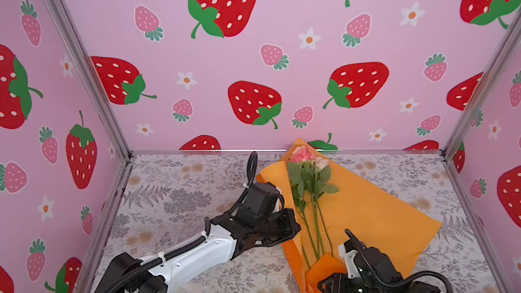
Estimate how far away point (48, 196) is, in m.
0.84
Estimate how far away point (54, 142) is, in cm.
87.1
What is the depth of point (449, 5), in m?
0.89
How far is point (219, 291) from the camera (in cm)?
91.1
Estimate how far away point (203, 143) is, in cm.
125.8
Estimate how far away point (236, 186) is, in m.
1.14
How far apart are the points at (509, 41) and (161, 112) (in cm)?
105.8
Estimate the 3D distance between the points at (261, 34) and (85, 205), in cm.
72.1
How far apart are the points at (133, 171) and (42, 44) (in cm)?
47.5
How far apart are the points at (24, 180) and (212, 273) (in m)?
0.50
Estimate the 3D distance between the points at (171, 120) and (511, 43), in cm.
104.3
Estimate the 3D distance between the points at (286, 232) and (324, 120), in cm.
54.6
